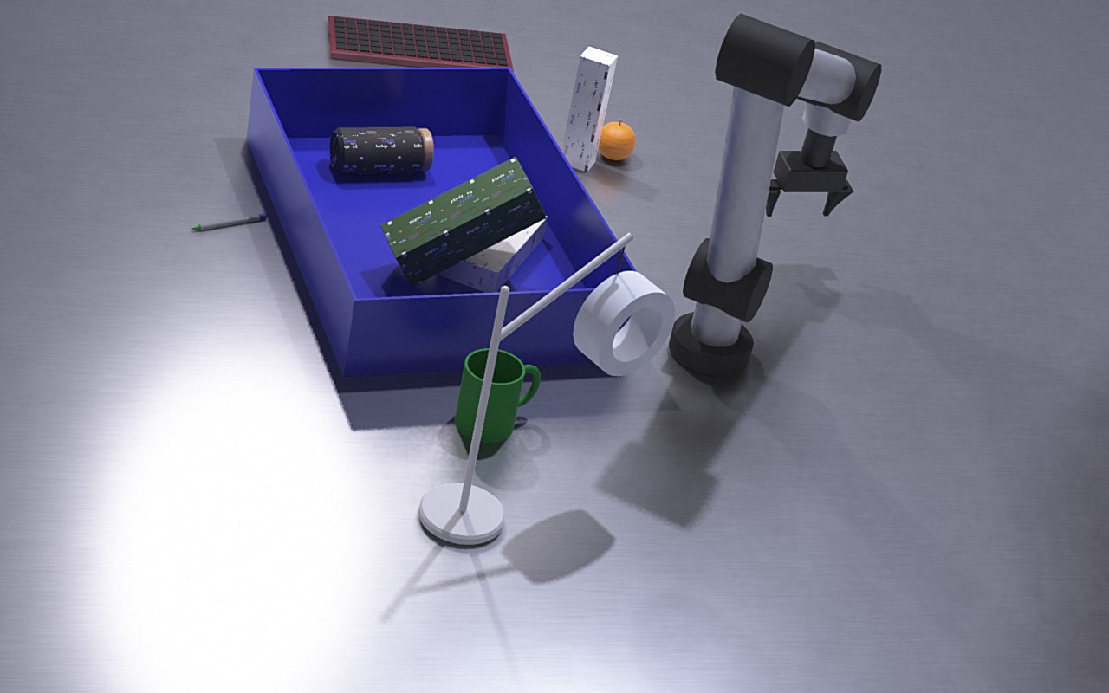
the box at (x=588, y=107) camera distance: 3.19 meters.
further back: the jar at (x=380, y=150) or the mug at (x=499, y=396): The jar.
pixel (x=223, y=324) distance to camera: 2.76 meters.
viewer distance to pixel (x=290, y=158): 2.91 meters.
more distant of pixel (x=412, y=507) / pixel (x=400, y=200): Pixel (x=400, y=200).
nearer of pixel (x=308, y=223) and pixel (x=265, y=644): Pixel (x=265, y=644).
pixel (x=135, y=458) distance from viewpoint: 2.50 meters.
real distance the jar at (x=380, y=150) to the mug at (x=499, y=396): 0.62 meters.
